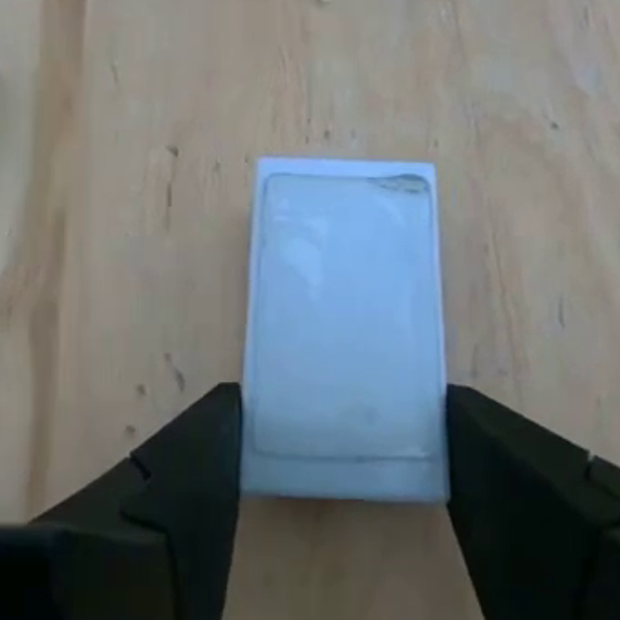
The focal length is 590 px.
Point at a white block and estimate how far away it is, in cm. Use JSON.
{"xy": [342, 353], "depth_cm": 9.9}
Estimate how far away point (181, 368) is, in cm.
11.6
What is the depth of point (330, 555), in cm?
10.6
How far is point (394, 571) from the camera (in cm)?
10.6
